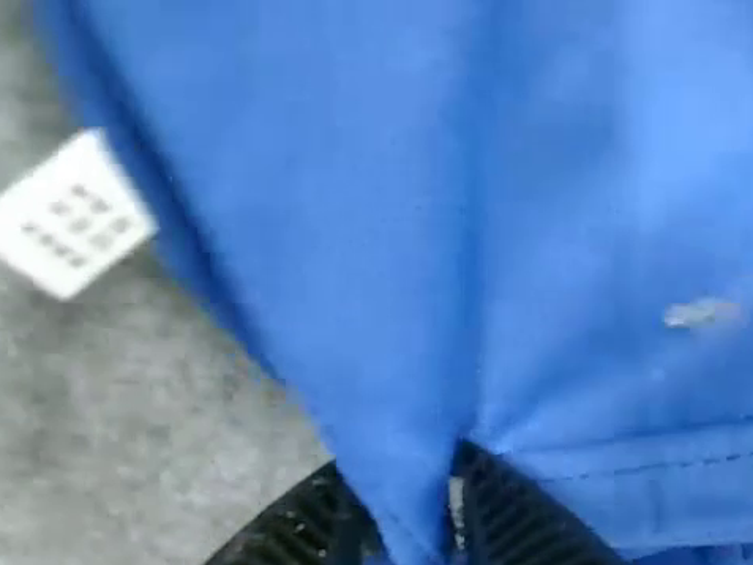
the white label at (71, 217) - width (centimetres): 2.3
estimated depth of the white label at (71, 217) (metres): 0.106
